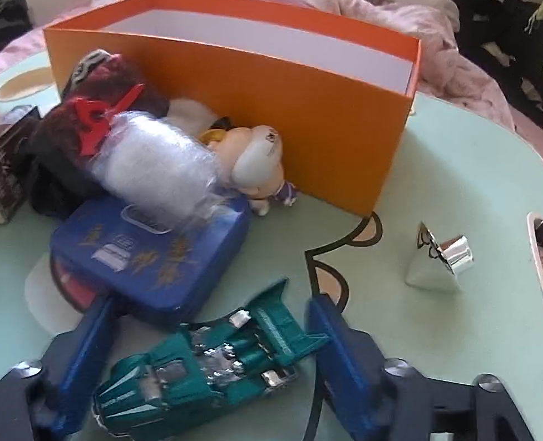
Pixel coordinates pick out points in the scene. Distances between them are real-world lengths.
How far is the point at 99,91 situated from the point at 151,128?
3.5 cm

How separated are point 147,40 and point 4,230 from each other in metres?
0.124

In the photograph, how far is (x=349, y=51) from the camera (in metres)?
0.232

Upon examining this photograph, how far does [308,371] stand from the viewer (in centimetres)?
11.4

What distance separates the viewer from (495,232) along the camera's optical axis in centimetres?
17.8

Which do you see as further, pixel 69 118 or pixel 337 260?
pixel 337 260

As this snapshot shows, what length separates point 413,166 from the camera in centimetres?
21.0

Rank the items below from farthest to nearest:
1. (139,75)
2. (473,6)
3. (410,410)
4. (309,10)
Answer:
(473,6), (309,10), (139,75), (410,410)

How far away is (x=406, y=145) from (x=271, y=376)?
19.0cm

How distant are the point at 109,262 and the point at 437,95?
651 mm

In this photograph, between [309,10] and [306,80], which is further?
[309,10]

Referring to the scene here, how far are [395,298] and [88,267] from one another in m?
0.123

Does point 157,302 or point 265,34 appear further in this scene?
point 265,34

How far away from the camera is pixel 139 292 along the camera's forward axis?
4.13 inches

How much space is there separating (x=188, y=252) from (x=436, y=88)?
64.5 centimetres

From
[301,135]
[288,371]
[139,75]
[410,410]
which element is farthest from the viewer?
[301,135]

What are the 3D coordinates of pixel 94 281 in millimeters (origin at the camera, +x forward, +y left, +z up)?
(111, 64, -23)

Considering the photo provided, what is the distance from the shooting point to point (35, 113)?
0.145 meters

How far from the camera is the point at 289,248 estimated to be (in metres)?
0.152

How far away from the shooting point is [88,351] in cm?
7.9

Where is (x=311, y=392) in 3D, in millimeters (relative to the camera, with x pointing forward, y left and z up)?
(108, -16, -59)

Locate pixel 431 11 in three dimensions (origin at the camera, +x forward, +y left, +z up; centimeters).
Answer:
(57.4, -36.1, 42.8)

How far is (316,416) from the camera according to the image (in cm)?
10.2
